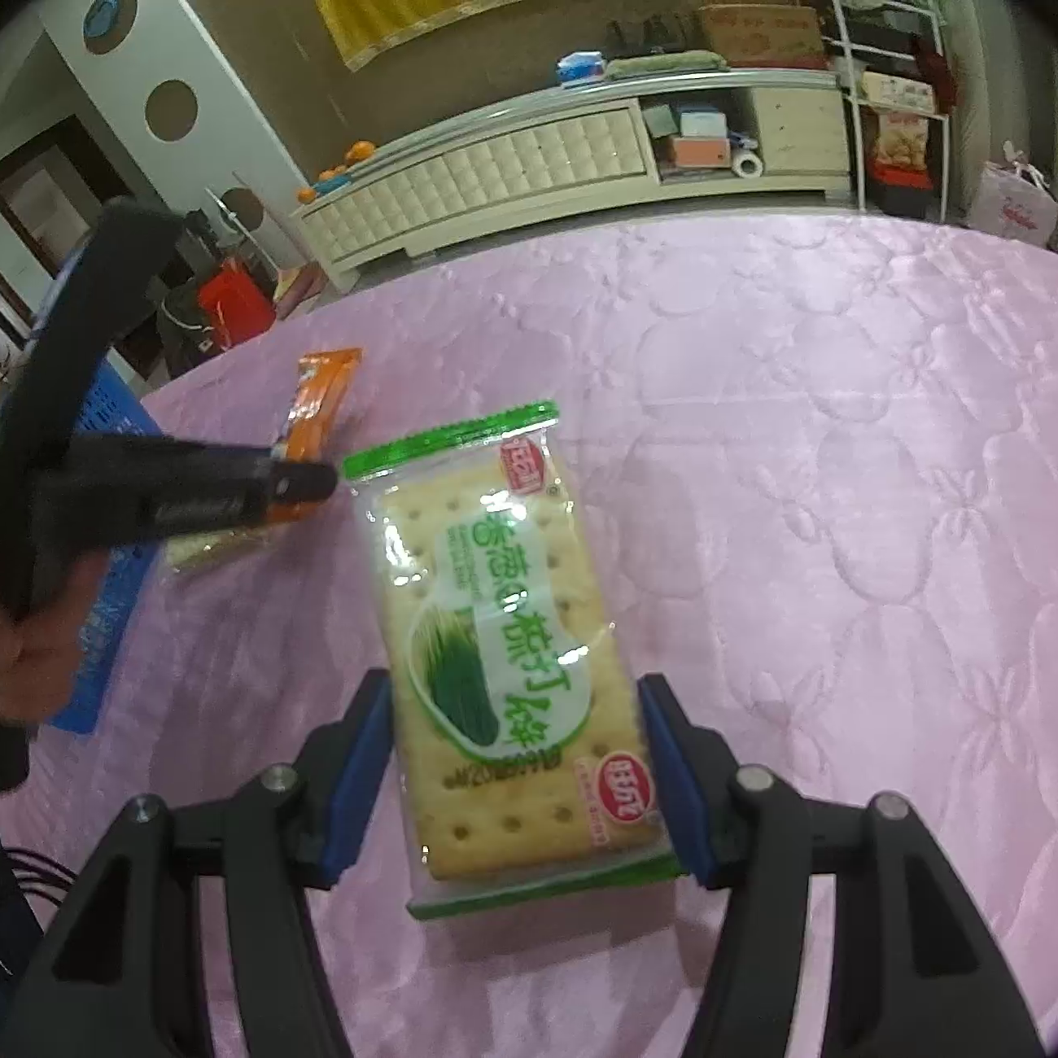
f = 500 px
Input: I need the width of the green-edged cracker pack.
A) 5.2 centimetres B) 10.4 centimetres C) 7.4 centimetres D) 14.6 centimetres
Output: A
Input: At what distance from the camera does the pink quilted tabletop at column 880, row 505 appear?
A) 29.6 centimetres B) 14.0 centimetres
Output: B
